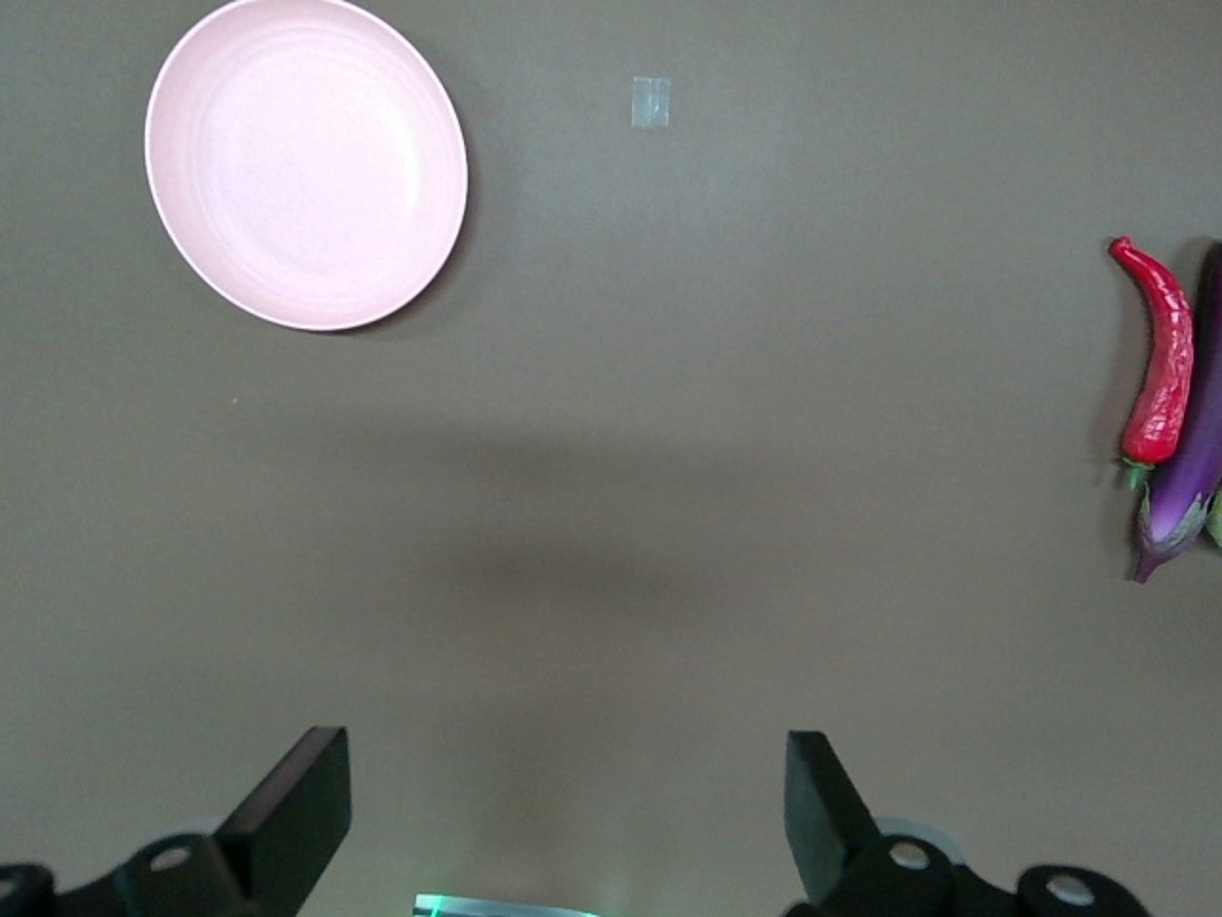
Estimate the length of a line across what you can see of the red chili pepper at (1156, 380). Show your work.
Physical span ~ 14.4 cm
Edges: (1148, 255), (1162, 460)
Span in pixels = sqrt((1162 - 1148)**2 + (460 - 255)**2) = 205 px
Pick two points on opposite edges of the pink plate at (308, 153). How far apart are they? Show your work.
Physical span ~ 20.1 cm
Edges: (147, 165), (466, 165)
Span in pixels = 466 - 147 = 319 px
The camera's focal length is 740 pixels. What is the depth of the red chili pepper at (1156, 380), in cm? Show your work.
Depth = focal length * physical span / span in pixels = 740 * 14.4 / 205 = 52.0 cm
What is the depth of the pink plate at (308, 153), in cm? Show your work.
Depth = focal length * physical span / span in pixels = 740 * 20.1 / 319 = 46.6 cm
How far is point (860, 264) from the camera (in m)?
0.504
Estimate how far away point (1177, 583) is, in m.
0.567
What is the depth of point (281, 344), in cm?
51.0
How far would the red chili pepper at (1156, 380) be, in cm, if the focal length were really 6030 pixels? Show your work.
Depth = focal length * physical span / span in pixels = 6030 * 14.4 / 205 = 423.6 cm
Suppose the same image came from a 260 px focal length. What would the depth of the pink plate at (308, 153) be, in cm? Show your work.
Depth = focal length * physical span / span in pixels = 260 * 20.1 / 319 = 16.4 cm
